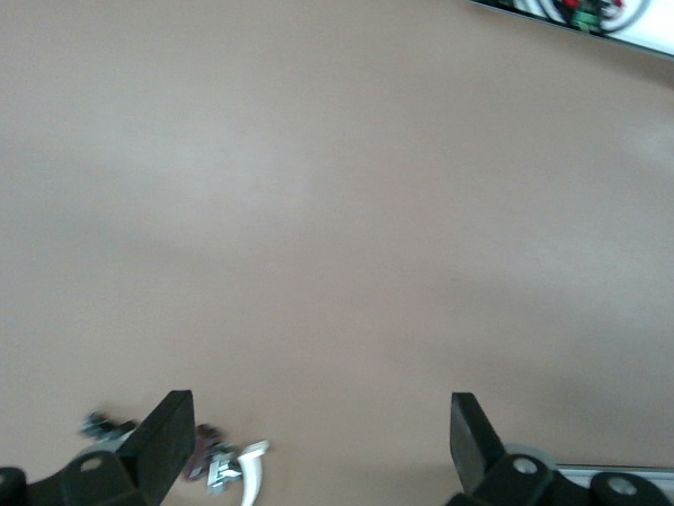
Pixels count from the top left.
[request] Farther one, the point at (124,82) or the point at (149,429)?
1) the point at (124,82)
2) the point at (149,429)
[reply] 1
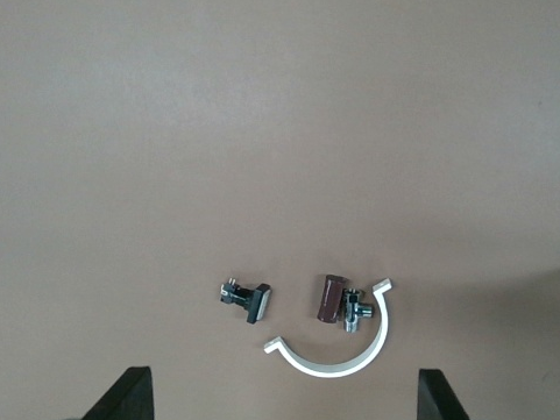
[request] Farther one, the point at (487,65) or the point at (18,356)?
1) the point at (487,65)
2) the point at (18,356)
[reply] 2
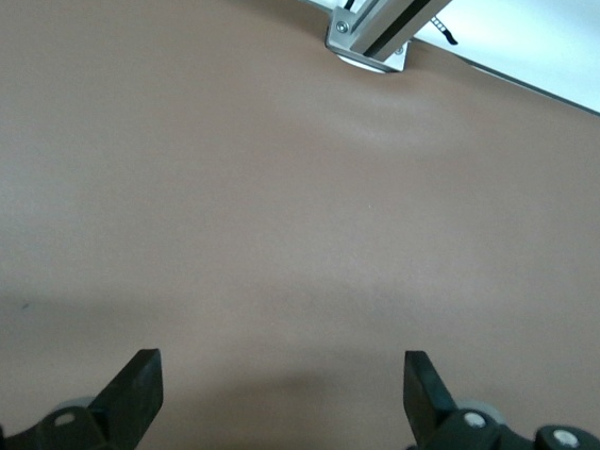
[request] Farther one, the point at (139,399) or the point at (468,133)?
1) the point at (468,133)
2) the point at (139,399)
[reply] 1
